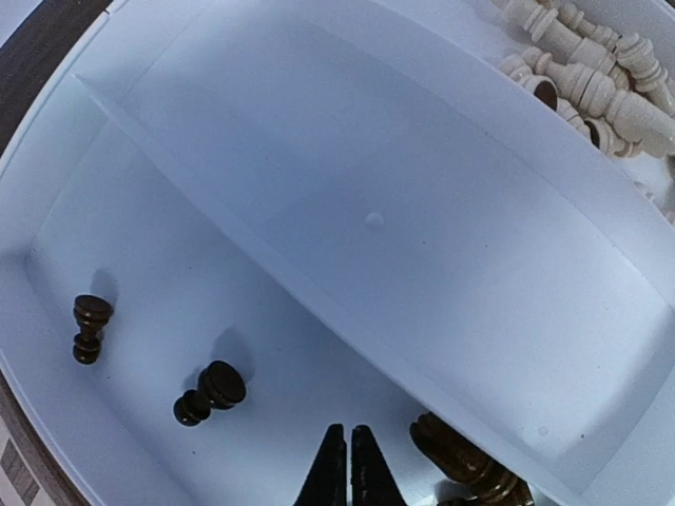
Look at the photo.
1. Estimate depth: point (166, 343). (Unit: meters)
0.120 m
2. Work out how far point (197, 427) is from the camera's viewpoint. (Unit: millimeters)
115 mm
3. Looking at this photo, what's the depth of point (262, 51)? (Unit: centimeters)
12.8 cm
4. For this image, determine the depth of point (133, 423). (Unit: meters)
0.119 m
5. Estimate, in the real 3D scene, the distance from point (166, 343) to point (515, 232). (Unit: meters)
0.129 m
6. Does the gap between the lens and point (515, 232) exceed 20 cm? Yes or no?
no
